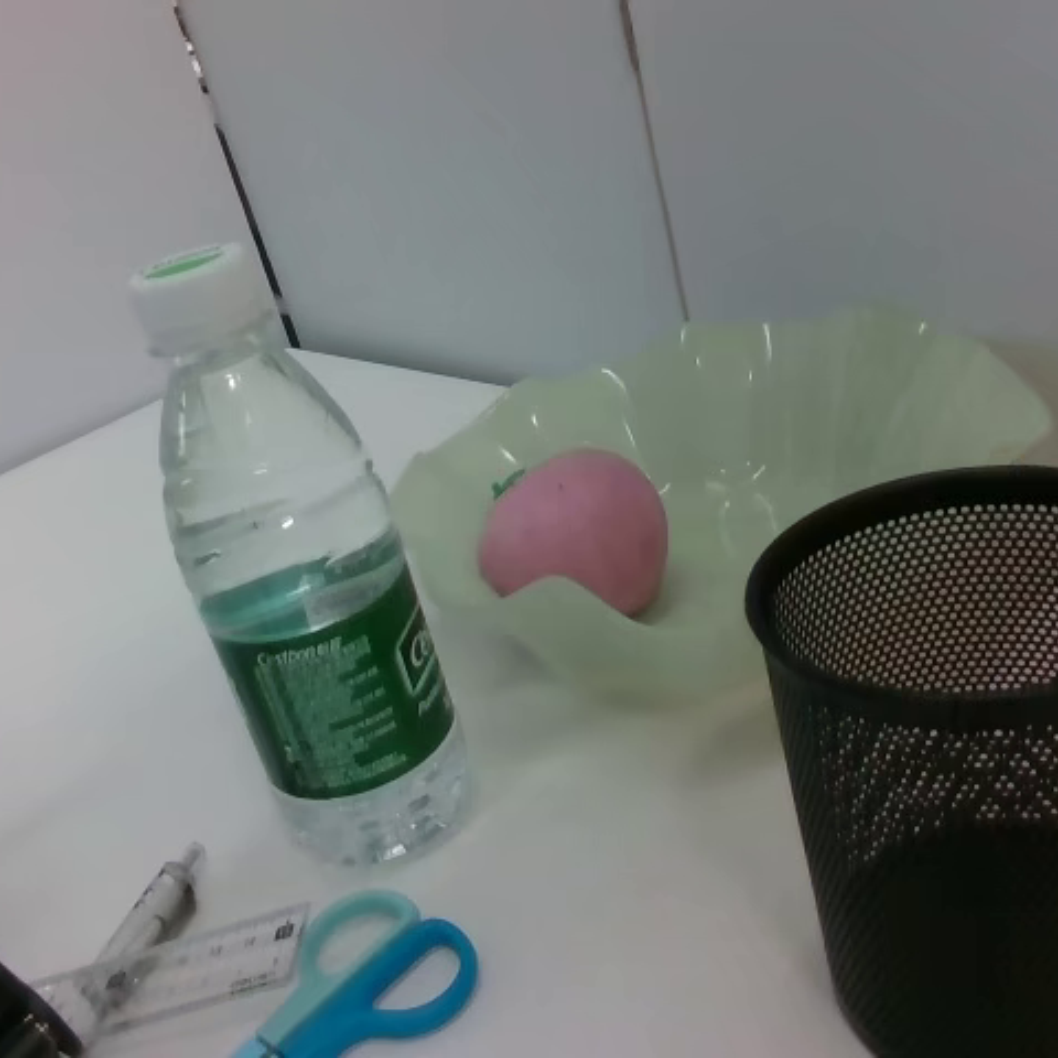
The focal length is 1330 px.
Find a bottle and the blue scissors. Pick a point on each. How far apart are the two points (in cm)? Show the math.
Bottle: at (298, 578), depth ≈ 34.8 cm
Blue scissors: at (364, 984), depth ≈ 34.1 cm
Gap in the image plane ≈ 10.4 cm
Depth gap = 34.8 - 34.1 = 0.7 cm
Straight-line distance = √(gap in the image plane² + depth gap²) = √(10.4² + 0.7²) = 10.4 cm
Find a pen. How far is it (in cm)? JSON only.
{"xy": [144, 918], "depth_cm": 38.1}
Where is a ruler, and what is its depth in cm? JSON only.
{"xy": [195, 966], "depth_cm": 37.1}
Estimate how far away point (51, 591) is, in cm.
63.7
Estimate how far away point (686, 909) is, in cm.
33.9
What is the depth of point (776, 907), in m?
0.332
